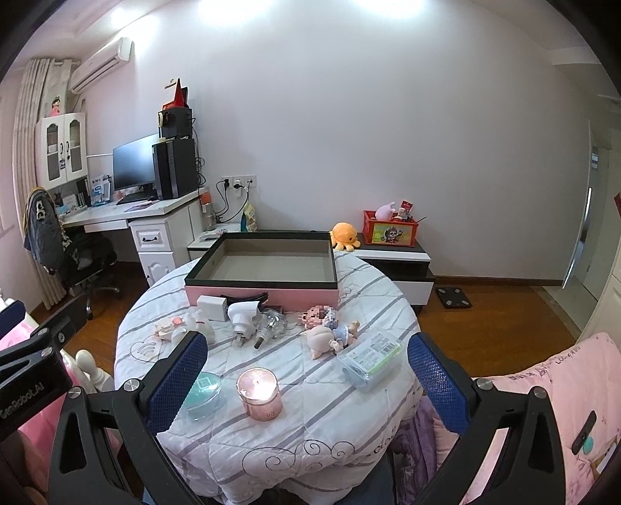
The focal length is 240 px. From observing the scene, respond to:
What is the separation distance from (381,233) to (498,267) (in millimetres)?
1329

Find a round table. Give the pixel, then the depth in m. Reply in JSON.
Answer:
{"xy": [349, 435], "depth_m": 0.217}

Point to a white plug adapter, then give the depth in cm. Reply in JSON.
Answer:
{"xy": [243, 317], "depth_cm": 35.1}

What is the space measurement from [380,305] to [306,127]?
1.32 metres

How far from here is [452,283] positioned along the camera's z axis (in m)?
1.74

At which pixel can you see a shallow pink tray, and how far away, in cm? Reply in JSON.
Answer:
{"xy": [304, 298], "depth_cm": 40.5}

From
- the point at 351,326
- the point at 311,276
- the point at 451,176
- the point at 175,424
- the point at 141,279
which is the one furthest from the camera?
the point at 141,279

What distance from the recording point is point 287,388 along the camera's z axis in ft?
0.91

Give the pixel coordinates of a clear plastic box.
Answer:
(369, 361)

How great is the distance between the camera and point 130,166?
4.329 feet

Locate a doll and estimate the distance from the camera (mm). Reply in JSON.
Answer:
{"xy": [330, 338], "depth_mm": 324}

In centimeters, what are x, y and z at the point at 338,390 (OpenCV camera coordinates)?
(4.1, 15.6, 27.2)

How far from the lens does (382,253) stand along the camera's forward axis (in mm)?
1341

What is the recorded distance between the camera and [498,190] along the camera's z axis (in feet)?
4.46

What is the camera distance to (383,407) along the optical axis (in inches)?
9.71

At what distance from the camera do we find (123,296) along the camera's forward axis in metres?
1.56

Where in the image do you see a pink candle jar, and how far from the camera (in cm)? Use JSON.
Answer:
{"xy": [259, 394], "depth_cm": 21.9}

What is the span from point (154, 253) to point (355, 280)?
1224mm

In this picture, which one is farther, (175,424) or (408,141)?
(408,141)

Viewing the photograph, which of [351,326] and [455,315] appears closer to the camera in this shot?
[351,326]

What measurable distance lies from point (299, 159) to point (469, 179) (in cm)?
123.9

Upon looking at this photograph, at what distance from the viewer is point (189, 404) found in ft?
0.71

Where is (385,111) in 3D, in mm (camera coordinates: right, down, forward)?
(510, -991, 1240)
